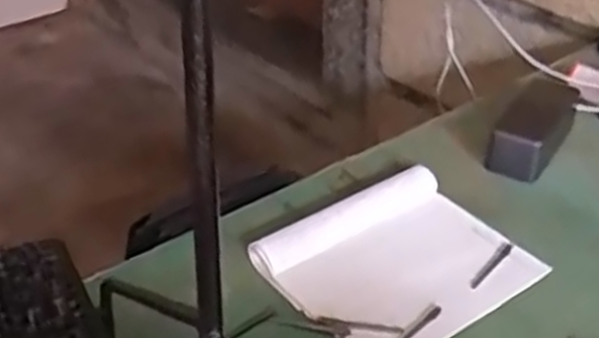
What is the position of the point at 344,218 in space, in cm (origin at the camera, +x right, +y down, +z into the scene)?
(4.1, 4.4, 72.5)

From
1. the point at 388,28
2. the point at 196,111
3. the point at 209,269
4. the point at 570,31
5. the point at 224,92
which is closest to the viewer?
the point at 196,111

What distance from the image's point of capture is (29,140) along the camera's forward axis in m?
1.909

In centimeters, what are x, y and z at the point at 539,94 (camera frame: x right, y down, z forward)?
(25.4, -7.8, 85.7)

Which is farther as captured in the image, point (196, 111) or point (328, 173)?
point (328, 173)

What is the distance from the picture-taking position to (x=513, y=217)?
2.516 feet

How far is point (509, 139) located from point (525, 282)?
0.163m

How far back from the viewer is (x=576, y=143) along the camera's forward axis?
856 mm

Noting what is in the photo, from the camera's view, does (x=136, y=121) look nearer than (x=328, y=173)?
No

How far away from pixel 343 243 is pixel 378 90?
90.0cm

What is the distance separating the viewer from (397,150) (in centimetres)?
86.1

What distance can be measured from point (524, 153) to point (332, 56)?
922 mm

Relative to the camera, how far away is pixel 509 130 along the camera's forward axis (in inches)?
31.68

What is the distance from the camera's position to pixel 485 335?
2.075ft

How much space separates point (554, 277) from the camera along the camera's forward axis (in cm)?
69.1

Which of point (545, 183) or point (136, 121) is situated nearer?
point (545, 183)

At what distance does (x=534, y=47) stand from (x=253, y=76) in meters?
0.747

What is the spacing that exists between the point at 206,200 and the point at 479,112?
635mm

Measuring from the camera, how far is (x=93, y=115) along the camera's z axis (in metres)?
1.928

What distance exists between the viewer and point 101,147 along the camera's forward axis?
1.853 m

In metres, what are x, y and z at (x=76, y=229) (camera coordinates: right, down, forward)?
(-0.469, 0.126, 1.700)

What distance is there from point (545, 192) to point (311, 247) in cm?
25.1

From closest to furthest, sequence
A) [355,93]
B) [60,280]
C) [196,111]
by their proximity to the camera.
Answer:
[196,111]
[60,280]
[355,93]
